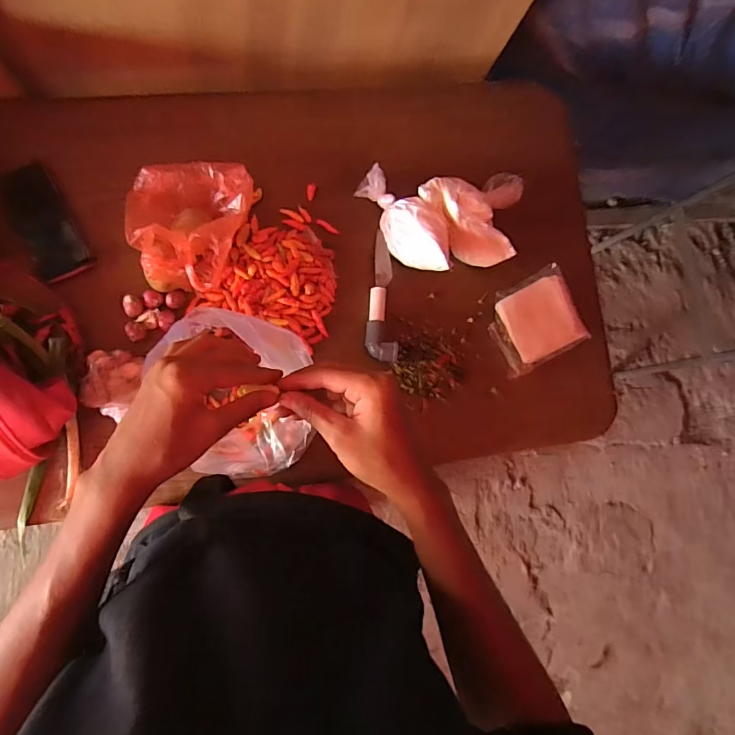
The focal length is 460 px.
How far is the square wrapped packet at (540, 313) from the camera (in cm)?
71.5
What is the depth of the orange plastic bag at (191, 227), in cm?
62.4
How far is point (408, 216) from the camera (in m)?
0.648
